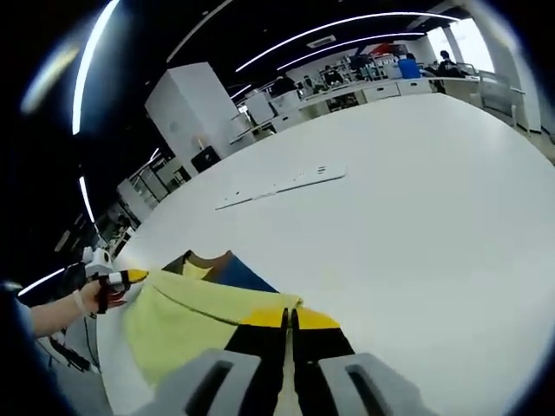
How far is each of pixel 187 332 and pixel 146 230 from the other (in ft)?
3.049

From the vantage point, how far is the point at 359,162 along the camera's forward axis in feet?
0.856

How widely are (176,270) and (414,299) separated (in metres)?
0.330

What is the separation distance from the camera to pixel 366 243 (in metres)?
0.151

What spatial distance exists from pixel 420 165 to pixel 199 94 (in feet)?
10.038

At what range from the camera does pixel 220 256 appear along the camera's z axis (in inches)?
9.22

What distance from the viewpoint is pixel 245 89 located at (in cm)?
466.8

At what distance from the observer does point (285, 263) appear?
0.179 metres

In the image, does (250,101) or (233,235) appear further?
(250,101)

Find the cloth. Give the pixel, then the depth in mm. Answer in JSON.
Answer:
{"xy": [186, 316], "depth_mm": 157}

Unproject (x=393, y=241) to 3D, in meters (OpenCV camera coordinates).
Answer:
(0.090, 0.017, 0.137)

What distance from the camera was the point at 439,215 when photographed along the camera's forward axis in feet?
0.412

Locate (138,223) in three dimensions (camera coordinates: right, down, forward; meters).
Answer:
(-4.545, 0.053, 4.227)

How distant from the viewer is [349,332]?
0.101 metres

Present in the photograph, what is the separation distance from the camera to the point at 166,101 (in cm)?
193.4

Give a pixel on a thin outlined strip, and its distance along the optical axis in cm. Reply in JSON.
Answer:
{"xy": [282, 185], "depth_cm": 32.2}

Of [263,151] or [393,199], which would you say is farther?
[263,151]

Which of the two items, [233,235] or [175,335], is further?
[233,235]

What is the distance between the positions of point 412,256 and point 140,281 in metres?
0.445
